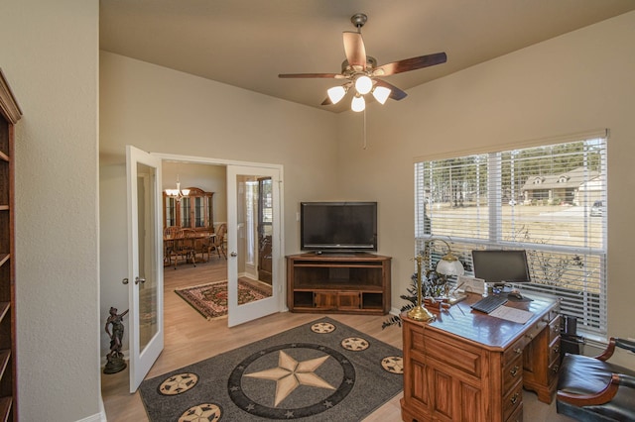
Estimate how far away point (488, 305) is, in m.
2.230
